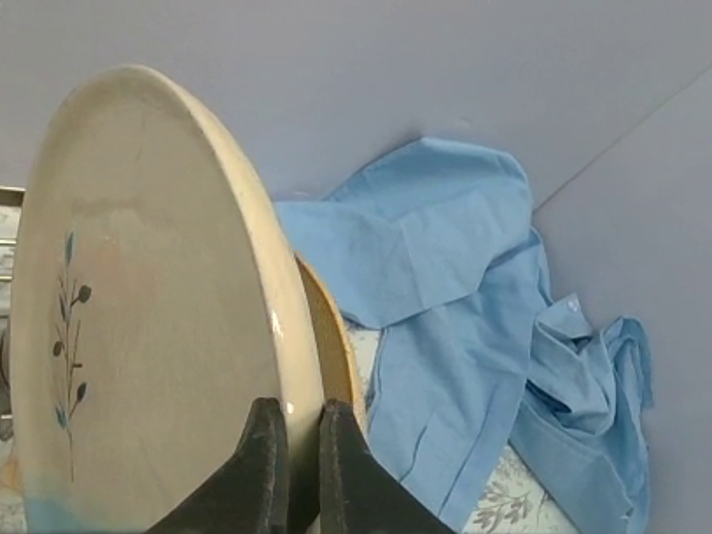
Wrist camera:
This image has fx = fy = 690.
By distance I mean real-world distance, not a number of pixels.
1. Tell me how far it is between the spot at (291, 496) and the spot at (369, 300).
Close to 45.1 cm.
2. Give the depth of the spot at (254, 491) relative to the camera.
9.0 cm, roughly.
3. I'm wondering how far the spot at (126, 519) is from the spot at (369, 158).
~43.4 cm
